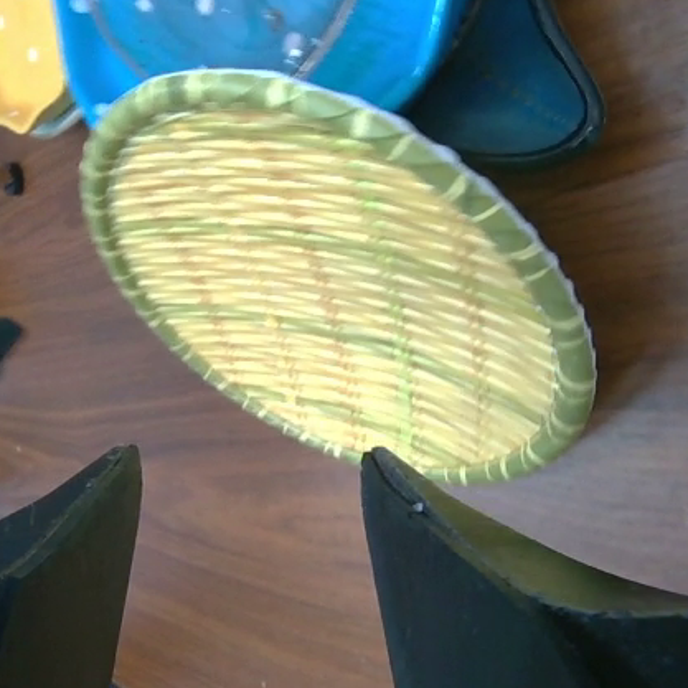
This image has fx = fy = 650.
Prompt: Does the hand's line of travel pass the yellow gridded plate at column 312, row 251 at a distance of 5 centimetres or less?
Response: Yes

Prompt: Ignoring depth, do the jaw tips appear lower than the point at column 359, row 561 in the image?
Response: No

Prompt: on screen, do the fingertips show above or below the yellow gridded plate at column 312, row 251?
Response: Below

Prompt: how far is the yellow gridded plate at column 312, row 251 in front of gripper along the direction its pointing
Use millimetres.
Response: Around 82 millimetres

